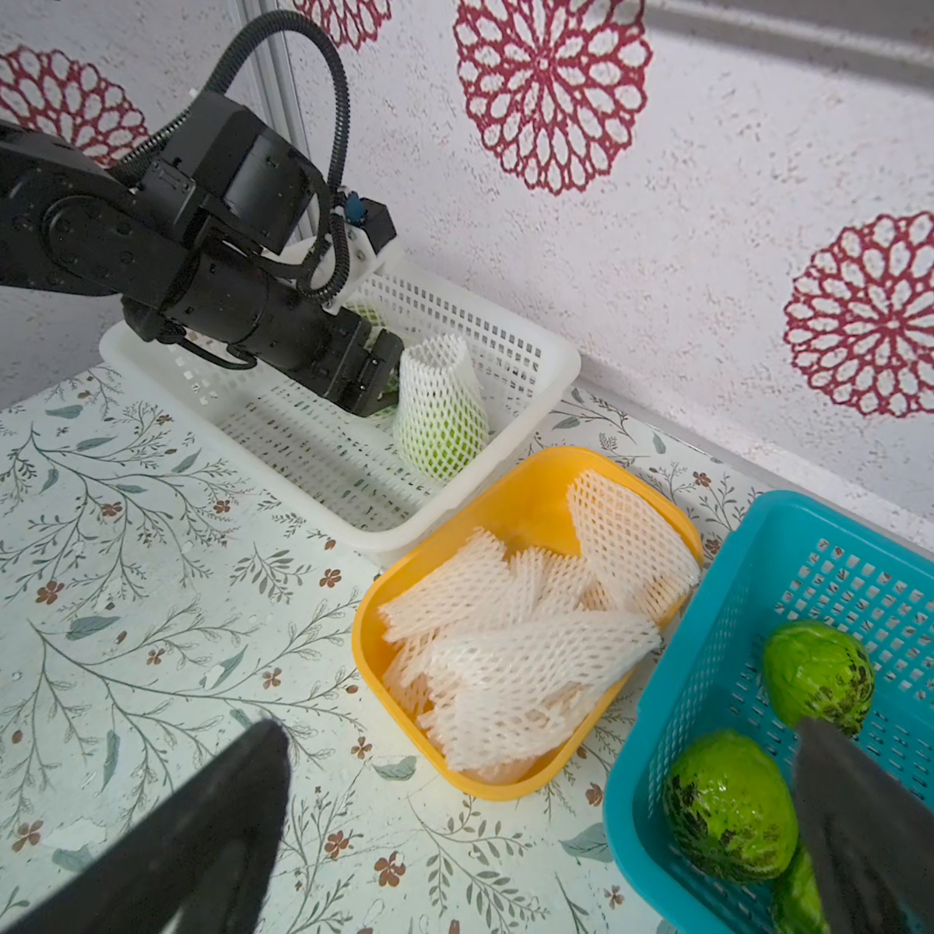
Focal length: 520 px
From the wrist camera, does the fruit at (728, 802) show up left or right of the gripper? Reply in plain English.
Hmm, right.
Camera view: the yellow tray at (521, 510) left or right of the gripper? Reply in plain English.
left
Along the approach direction, how far is the yellow tray past the fingertips? Reply in plain English.
Roughly 32.7 centimeters ahead of the tips.
What is the projected distance from the fingertips to the fruit at (728, 802) along the approach direction? Reply in plain English.
11.4 centimeters in the pointing direction.
Does the robot need to move its hand up or down, as its camera sees things, to point at the fruit at (728, 802)? Reply in plain English.
Go down.
